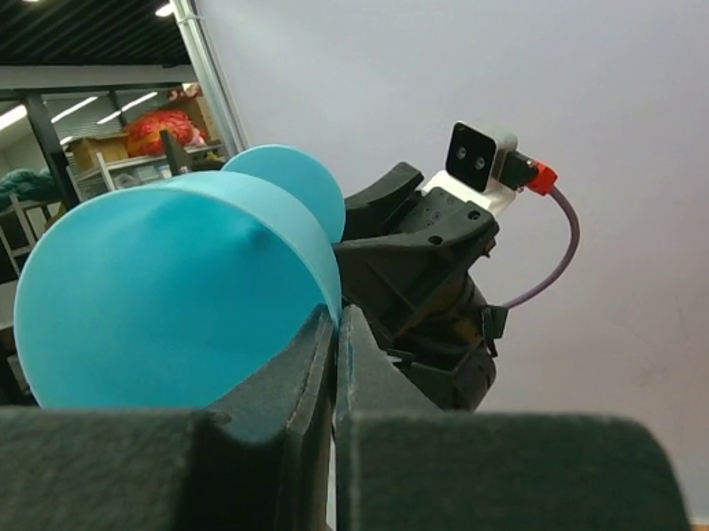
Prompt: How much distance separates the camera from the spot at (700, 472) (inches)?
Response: 28.0 in

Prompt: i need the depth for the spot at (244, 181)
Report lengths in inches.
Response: 5.6 in

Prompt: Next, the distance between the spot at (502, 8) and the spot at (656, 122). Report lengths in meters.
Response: 0.226 m

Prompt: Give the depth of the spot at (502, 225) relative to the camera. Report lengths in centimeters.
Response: 72.3 cm

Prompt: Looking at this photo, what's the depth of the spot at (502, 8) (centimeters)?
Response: 63.2 cm

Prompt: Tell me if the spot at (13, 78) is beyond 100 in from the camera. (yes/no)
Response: yes

